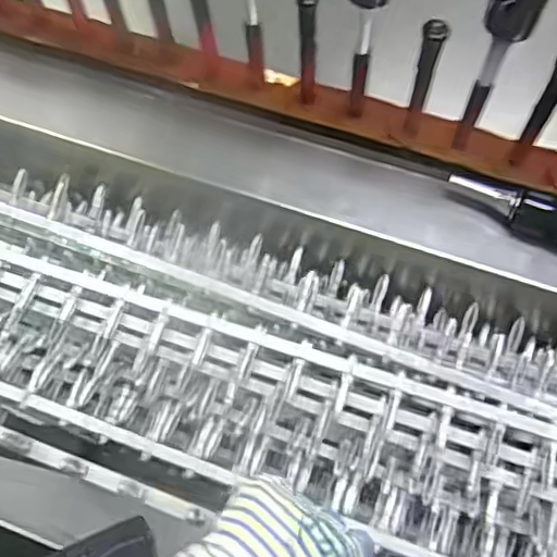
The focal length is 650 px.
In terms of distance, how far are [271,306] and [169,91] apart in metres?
0.265

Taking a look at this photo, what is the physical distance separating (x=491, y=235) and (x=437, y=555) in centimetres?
29.8

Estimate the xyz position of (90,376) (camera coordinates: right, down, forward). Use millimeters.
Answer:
(-189, 98, 673)

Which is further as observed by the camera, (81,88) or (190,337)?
(81,88)

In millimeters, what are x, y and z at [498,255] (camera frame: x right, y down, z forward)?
(215, -23, 636)

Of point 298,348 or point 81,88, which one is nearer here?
point 298,348

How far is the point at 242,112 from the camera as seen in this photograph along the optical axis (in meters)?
0.697

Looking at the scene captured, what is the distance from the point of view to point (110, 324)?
0.647m

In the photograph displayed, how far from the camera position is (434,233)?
0.689m

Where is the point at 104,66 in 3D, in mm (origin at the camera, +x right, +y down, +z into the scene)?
(-192, -234, 708)

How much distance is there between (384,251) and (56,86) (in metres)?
0.434

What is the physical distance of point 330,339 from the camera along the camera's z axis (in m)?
0.637

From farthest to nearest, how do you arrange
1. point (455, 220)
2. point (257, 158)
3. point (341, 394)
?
point (257, 158), point (455, 220), point (341, 394)

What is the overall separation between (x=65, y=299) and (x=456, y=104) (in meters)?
0.816

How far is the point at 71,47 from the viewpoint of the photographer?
0.693 metres

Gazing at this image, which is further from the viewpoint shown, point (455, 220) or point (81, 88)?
point (81, 88)

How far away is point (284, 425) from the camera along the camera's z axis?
65.2 centimetres

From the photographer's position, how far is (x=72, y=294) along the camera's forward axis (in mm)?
657

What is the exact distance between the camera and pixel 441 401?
598 millimetres

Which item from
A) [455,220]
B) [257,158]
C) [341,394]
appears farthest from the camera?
[257,158]

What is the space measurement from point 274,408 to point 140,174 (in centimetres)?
31.6

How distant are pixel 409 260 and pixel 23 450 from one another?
1.341 ft

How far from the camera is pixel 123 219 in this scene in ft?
2.411
